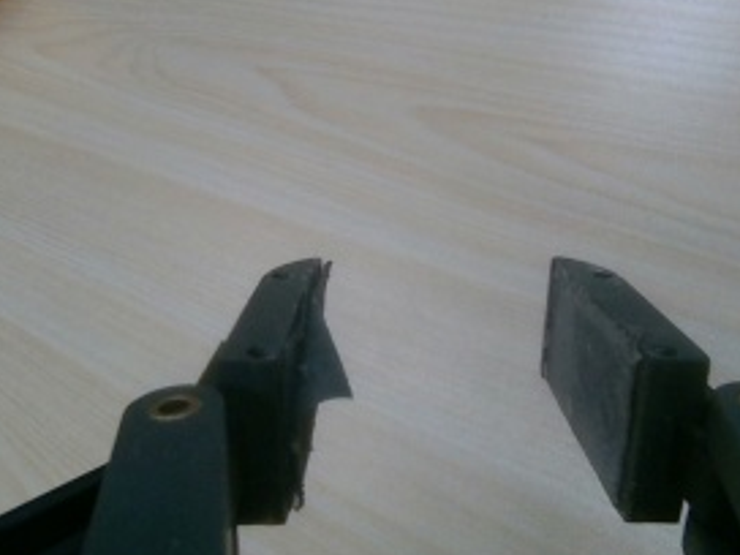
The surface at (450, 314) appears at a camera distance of 19 cm.
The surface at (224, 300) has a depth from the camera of 21 cm.
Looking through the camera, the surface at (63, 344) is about 22 cm away.
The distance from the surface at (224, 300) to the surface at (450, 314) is 8 cm.
